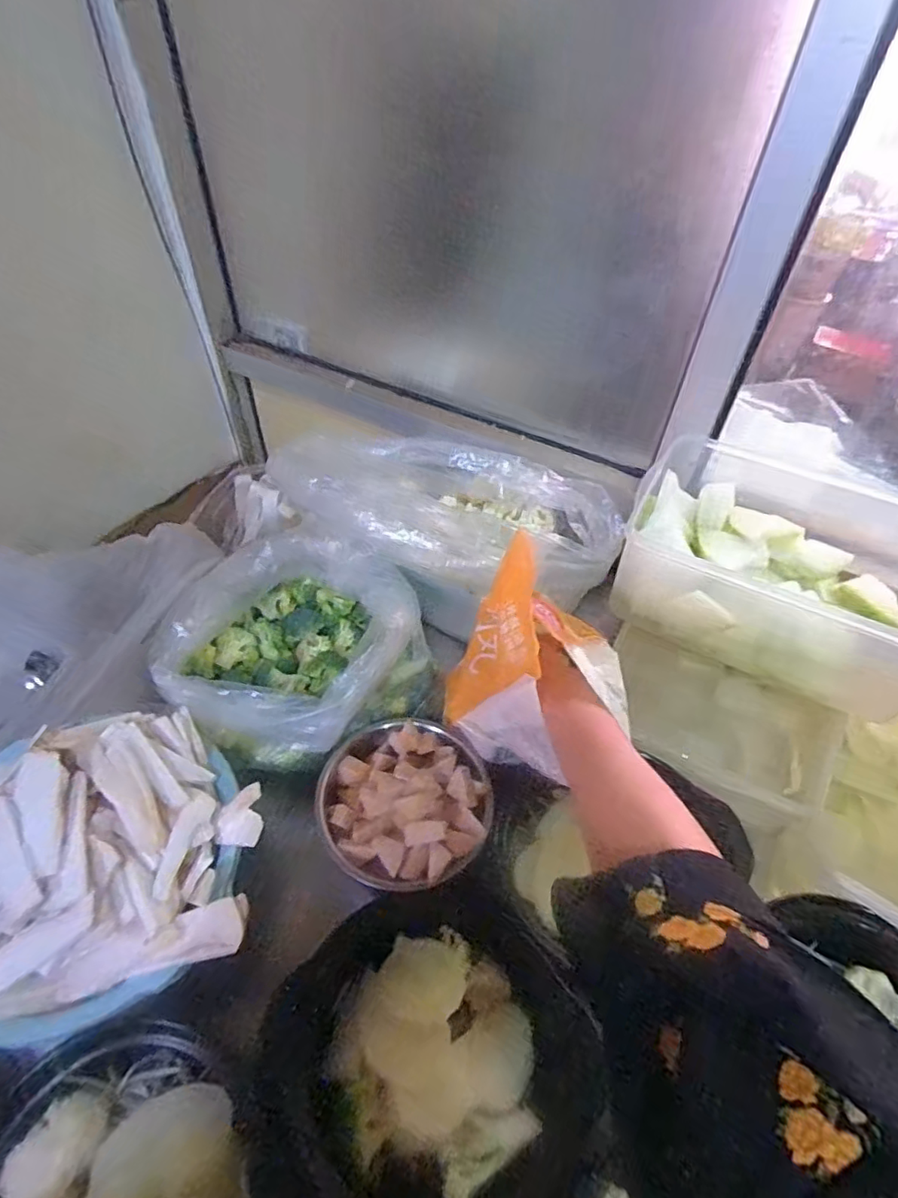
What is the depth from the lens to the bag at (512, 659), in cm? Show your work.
Opposite edges: (499, 563), (629, 737)
True size across the line of sight: about 16.7 cm
Size in the image = sqrt((629 - 499)^2 + (737 - 563)^2) = 217 px
Focal length: about 580 px
Distance from the camera = focal length * true size / size in the image = 580 * 16.7 / 217 = 44.6 cm
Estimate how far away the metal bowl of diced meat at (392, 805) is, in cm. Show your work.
Opposite edges: (314, 805), (493, 805)
True size across the line of sight: about 14.2 cm
Size in the image = 493 - 314 = 179 px
Distance from the camera = focal length * true size / size in the image = 580 * 14.2 / 179 = 46.0 cm
